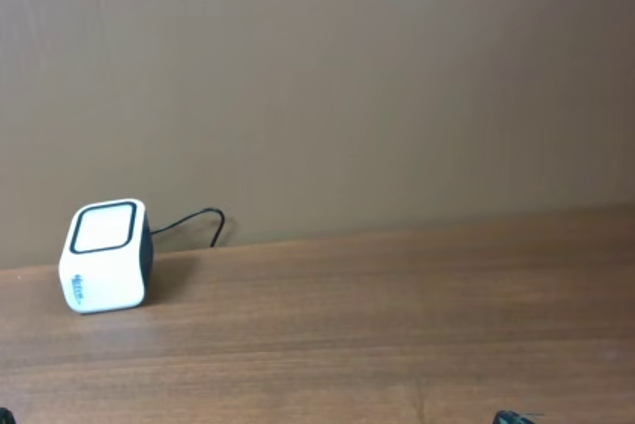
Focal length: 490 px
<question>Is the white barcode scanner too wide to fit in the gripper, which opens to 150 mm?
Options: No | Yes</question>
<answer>No</answer>
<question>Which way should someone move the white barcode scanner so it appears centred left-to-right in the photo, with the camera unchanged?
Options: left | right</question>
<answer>right</answer>
